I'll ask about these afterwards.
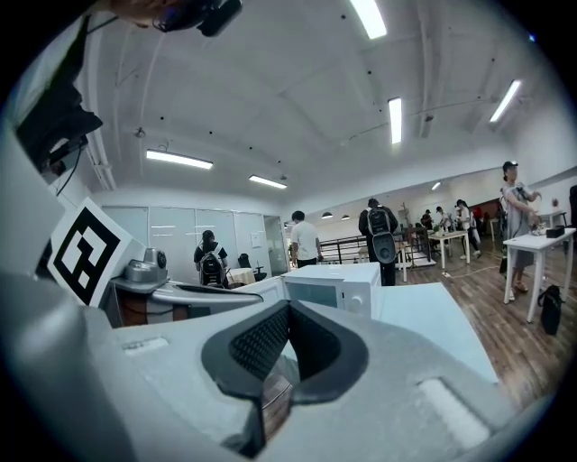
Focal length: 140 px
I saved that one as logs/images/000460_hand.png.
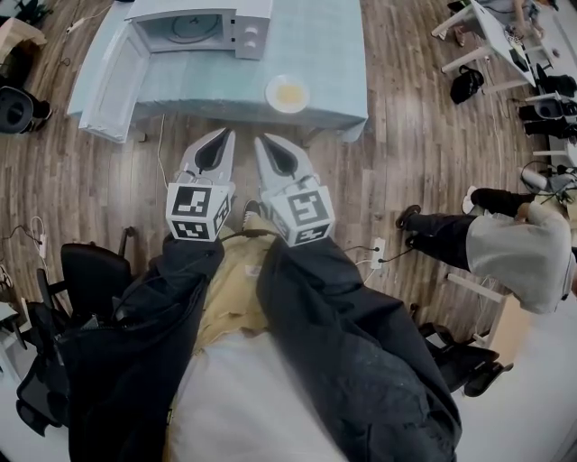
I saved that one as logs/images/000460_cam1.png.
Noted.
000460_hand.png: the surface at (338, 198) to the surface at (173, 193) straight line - 456 centimetres
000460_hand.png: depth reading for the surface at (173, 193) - 262 centimetres
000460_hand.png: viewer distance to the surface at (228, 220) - 362 centimetres
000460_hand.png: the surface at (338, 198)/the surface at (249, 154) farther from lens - The surface at (338, 198)
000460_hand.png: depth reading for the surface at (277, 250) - 484 centimetres
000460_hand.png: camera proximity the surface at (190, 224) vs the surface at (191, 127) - The surface at (191, 127)
